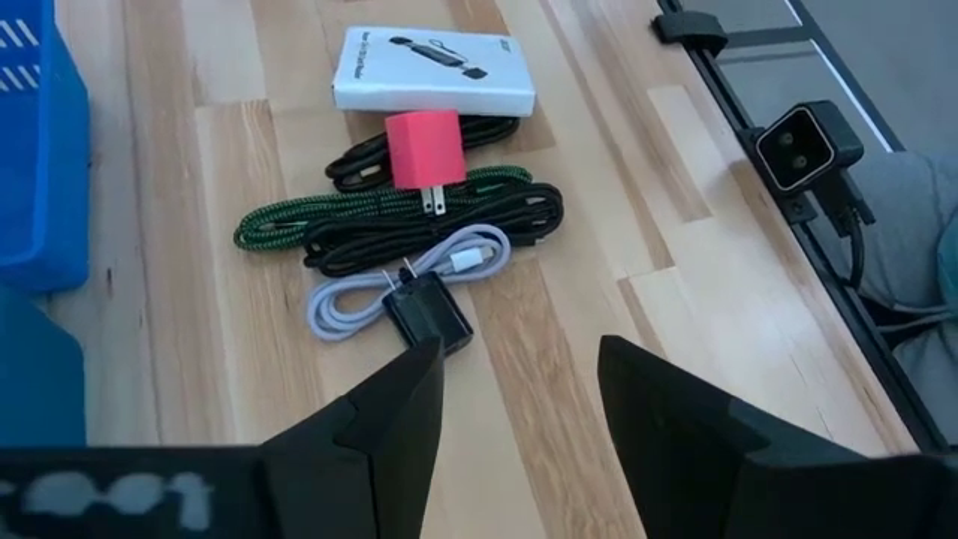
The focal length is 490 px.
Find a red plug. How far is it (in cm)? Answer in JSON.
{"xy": [427, 156], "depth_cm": 25.3}
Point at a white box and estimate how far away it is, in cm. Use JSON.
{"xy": [410, 68], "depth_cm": 28.9}
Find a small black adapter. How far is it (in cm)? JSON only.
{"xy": [421, 306], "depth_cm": 23.9}
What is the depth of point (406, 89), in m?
0.276
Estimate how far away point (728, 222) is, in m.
0.329
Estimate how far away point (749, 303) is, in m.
0.306
